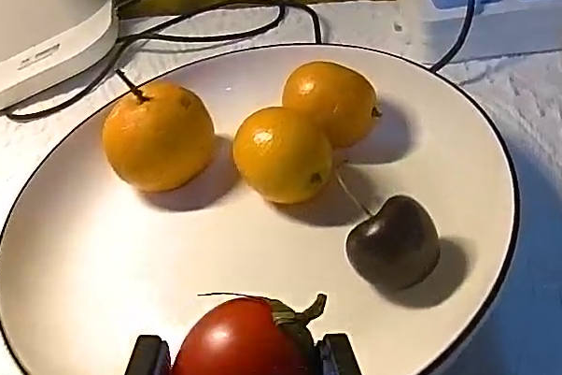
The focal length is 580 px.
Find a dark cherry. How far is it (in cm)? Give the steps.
Pixel: (394, 243)
Edges: (362, 277), (430, 218)
Apparent size = √((430 − 362)² + (277 − 218)²) = 90 px
Physical size ≈ 2.7 cm
Distance from the camera = focal length × physical size ÷ apparent size = 580 × 2.7 ÷ 90 = 17.4 cm
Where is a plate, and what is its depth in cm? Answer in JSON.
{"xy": [107, 299], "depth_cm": 19.7}
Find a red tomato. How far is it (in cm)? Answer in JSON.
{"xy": [243, 371], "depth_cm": 11.0}
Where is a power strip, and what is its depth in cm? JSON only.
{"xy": [492, 0], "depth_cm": 24.5}
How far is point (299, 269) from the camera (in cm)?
18.7
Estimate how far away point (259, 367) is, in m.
0.111
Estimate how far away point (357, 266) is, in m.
0.170
